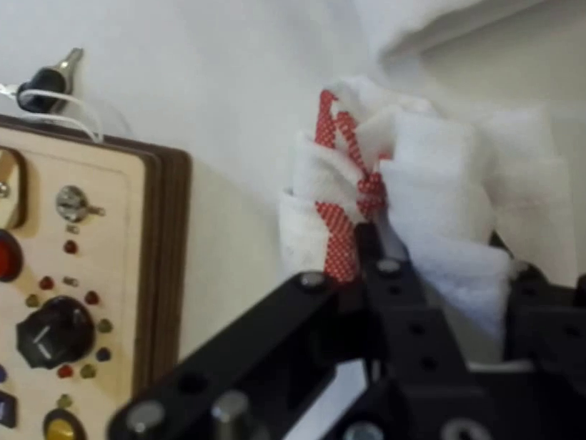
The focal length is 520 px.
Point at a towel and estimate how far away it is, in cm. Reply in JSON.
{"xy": [450, 179], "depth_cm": 13.7}
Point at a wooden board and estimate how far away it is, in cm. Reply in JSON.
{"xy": [132, 176], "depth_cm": 19.3}
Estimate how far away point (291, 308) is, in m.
0.110
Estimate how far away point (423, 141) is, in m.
0.143
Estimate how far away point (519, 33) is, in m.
0.165
